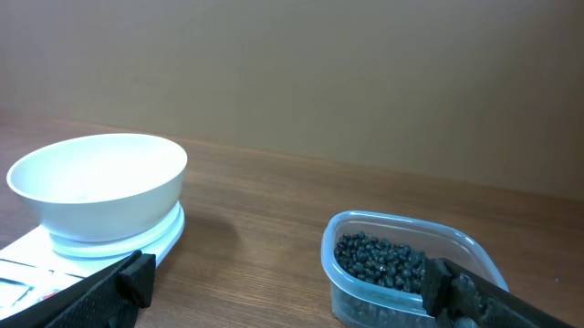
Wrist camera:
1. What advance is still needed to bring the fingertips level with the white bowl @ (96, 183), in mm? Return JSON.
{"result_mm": 260}
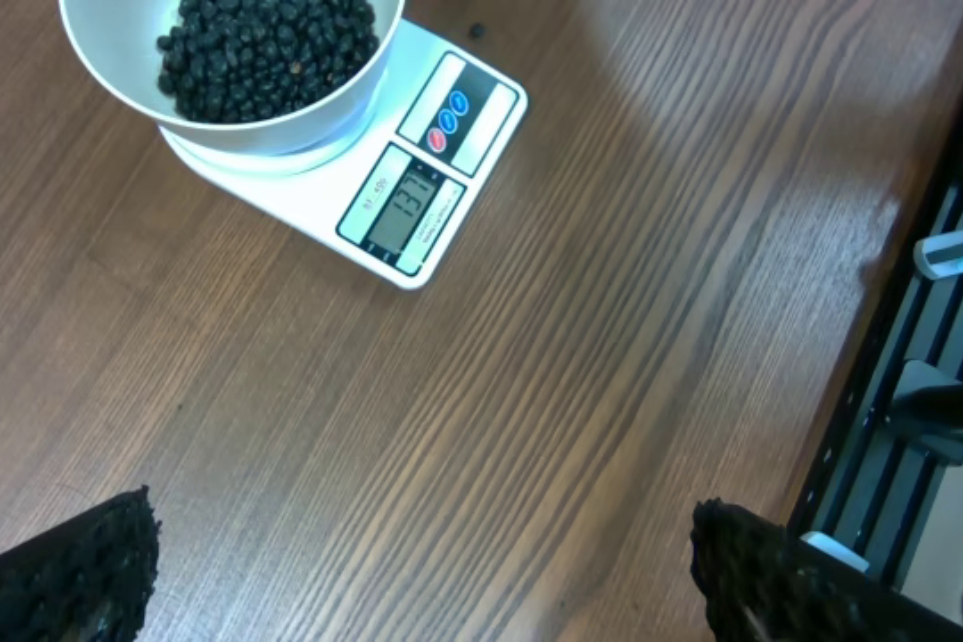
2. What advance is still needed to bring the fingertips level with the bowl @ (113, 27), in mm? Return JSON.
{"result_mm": 263}
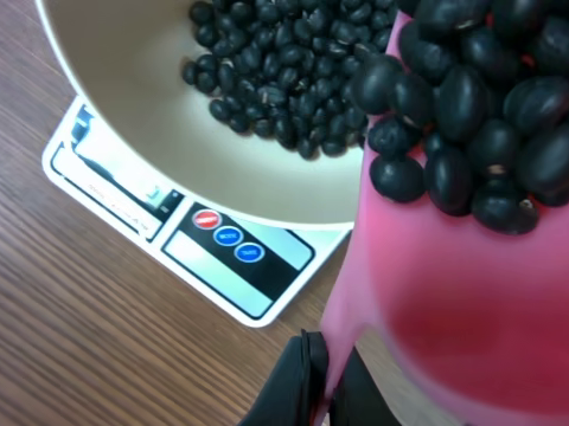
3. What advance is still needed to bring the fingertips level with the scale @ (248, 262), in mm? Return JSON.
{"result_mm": 107}
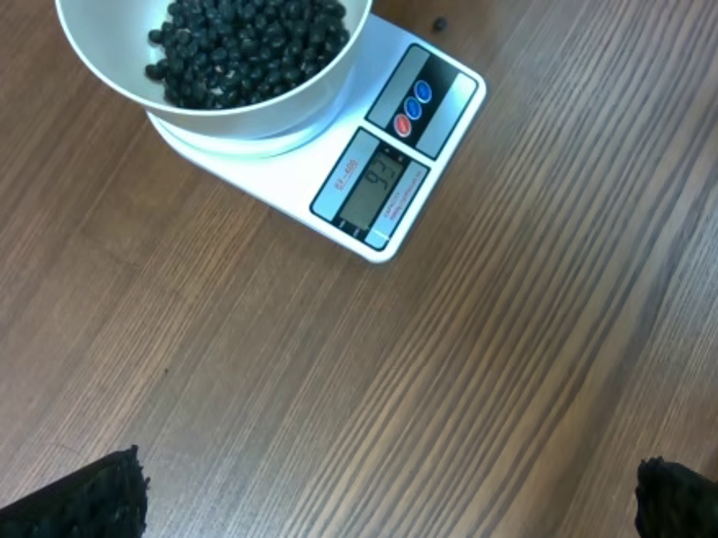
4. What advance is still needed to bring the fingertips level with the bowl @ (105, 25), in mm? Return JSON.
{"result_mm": 261}
